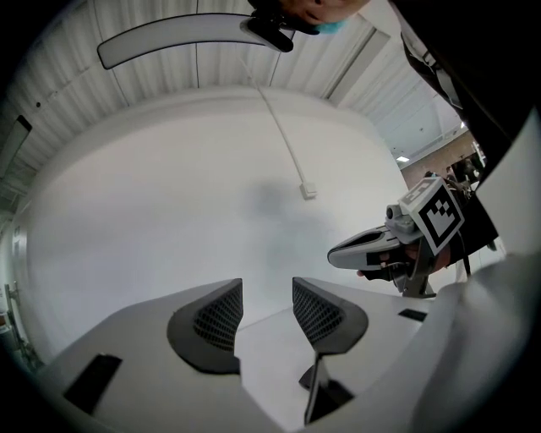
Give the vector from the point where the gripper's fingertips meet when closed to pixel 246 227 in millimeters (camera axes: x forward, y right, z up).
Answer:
(488, -112, 5)

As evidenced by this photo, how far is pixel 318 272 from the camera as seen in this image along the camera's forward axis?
63.7 cm

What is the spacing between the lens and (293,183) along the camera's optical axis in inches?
28.41

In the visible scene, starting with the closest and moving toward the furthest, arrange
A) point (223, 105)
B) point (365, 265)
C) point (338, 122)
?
1. point (365, 265)
2. point (223, 105)
3. point (338, 122)

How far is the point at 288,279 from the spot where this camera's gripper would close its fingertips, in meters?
0.552

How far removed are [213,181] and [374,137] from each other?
2.085m

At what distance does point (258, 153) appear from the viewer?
0.710 metres

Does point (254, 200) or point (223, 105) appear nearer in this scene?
point (254, 200)

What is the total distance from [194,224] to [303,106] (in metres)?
1.350

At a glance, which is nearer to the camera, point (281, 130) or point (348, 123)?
point (281, 130)

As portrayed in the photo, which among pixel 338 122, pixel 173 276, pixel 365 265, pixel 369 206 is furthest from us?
pixel 338 122

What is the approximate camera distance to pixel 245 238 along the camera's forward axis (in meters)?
0.585

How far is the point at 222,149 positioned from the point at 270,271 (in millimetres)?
705

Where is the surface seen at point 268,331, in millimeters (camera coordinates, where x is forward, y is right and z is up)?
(433, 1, -483)

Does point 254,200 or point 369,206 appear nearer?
point 254,200

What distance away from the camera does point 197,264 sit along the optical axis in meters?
0.501

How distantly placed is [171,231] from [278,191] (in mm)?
571

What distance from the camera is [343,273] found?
676mm

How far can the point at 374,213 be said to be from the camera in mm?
877

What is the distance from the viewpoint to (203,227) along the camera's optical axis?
0.546 meters

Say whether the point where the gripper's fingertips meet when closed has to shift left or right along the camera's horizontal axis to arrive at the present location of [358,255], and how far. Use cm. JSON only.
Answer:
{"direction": "right", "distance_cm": 11.1}

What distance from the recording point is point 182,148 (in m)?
0.597

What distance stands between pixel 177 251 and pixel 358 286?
3.484 feet

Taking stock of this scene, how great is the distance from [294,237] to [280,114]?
3.091 feet

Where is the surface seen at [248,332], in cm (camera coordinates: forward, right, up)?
(44.5, -8.9, -51.2)

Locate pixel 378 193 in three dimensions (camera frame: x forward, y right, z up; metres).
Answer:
(0.963, 1.026, 0.222)

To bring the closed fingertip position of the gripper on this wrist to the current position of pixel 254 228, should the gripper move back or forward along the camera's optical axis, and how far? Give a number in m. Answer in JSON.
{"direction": "forward", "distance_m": 0.497}
